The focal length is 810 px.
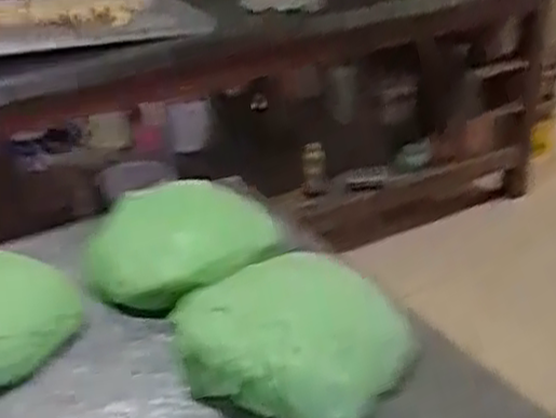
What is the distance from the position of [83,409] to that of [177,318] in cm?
14.6

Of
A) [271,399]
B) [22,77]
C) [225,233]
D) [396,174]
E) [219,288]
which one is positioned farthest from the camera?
[396,174]

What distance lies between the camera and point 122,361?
3.071ft

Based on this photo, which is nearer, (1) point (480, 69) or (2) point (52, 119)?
(2) point (52, 119)

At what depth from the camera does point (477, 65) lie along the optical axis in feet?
8.725

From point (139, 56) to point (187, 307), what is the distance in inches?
44.62

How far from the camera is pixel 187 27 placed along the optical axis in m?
2.040

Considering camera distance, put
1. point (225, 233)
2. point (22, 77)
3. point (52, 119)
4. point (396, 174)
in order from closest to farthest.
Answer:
point (225, 233) < point (22, 77) < point (52, 119) < point (396, 174)

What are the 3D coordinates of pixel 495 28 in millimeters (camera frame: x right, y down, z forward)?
(689, -573, 2600)

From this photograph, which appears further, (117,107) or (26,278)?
(117,107)

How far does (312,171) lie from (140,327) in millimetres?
1875

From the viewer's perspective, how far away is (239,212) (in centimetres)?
110.6

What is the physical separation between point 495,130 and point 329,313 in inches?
76.55

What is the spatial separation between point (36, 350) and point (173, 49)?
1.239 meters

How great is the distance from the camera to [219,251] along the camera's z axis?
105.1 centimetres

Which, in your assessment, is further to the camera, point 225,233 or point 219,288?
point 225,233

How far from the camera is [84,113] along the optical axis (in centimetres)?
187.2

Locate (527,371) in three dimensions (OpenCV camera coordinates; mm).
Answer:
(643, 418, 2107)

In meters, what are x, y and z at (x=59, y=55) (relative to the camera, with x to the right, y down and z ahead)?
(-0.501, -0.352, 1.839)

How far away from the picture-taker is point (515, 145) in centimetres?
274.4

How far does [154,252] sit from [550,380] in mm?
1371

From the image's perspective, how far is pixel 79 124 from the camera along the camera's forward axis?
1.962m

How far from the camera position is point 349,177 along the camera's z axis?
2419 millimetres
